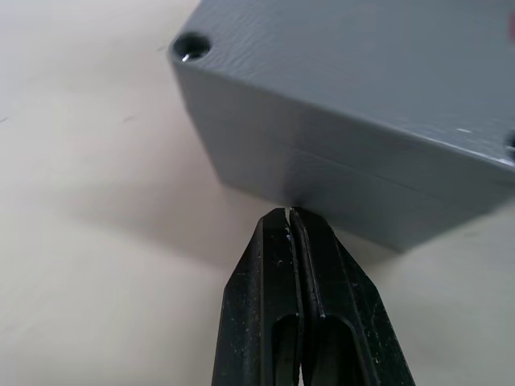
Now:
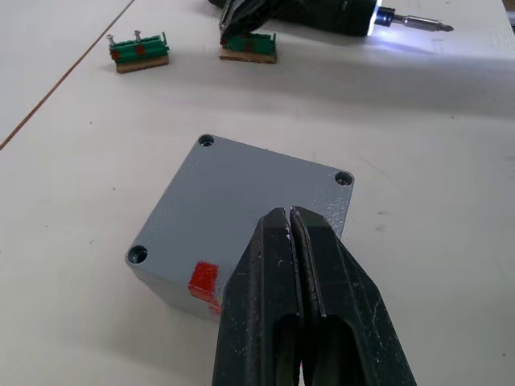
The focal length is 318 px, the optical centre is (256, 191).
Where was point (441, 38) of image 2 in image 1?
out of view
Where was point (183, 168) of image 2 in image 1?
out of view
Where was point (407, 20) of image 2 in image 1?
out of view
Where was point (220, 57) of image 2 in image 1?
out of view
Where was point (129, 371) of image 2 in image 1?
[176, 315]
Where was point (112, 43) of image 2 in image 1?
out of view
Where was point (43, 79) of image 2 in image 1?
out of view
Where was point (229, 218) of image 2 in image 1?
[399, 51]
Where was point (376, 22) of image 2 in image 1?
out of view
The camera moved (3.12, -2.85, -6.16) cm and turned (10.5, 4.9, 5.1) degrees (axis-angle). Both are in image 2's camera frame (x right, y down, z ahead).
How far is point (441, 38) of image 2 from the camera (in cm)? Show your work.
Match in image 1: out of view, so can't triangulate
Depth ≈ 30.9 cm
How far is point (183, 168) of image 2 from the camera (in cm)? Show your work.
Match in image 1: out of view, so can't triangulate
Depth ≈ 14.3 cm
